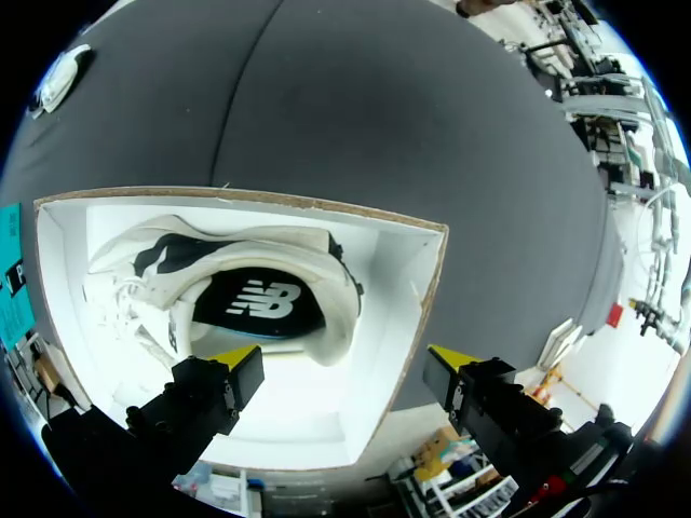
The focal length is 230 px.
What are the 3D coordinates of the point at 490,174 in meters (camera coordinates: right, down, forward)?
(0.195, -0.122, 0.245)

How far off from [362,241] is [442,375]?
0.516ft

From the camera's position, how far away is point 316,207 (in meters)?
0.11

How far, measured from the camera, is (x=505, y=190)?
0.26 metres

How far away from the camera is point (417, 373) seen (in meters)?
0.31

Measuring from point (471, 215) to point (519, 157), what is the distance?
15.6 centimetres

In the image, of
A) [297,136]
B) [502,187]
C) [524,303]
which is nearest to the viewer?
[297,136]

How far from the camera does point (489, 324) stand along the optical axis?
1.073 feet

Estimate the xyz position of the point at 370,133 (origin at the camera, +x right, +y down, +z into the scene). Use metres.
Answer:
(0.025, -0.131, 0.199)

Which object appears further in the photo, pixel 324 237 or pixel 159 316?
pixel 324 237

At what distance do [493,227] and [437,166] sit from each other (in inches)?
5.02

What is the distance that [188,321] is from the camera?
3.82 inches

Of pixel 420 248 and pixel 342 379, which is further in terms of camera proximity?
pixel 342 379

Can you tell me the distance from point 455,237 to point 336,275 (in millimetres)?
187

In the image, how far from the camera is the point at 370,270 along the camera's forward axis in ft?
0.77

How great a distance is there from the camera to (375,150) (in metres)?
0.21

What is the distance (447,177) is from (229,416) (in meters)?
0.28

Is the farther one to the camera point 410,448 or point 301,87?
point 410,448

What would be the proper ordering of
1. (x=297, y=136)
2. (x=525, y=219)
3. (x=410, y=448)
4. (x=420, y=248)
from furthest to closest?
(x=410, y=448) → (x=525, y=219) → (x=297, y=136) → (x=420, y=248)

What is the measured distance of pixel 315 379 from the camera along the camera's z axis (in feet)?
0.86

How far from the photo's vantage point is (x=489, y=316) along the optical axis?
320mm

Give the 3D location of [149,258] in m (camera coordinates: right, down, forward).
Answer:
(-0.150, -0.005, 0.126)

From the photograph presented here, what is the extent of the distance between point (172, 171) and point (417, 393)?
459mm
